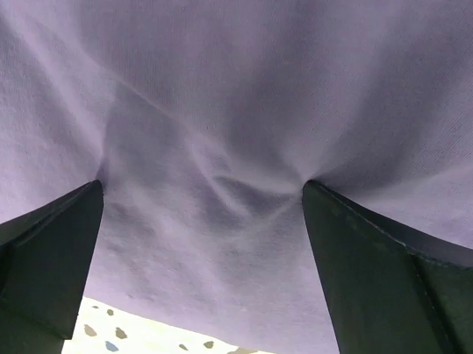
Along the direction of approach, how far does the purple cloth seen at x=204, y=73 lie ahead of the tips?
9 mm
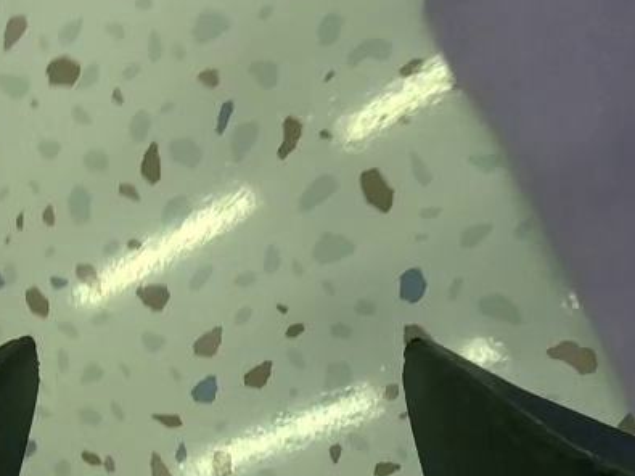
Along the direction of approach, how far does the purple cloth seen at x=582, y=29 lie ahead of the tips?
147 mm
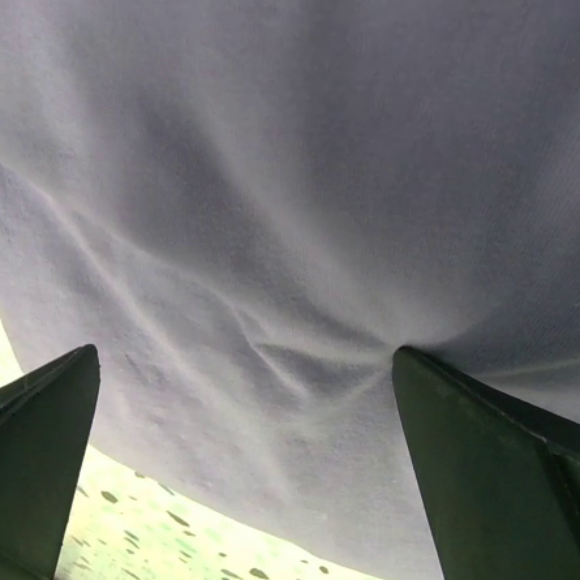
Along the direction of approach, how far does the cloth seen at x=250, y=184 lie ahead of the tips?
15 mm
